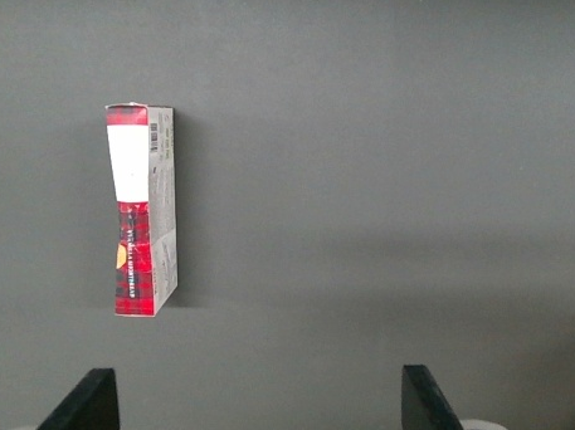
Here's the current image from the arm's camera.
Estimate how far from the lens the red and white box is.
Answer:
0.439 m
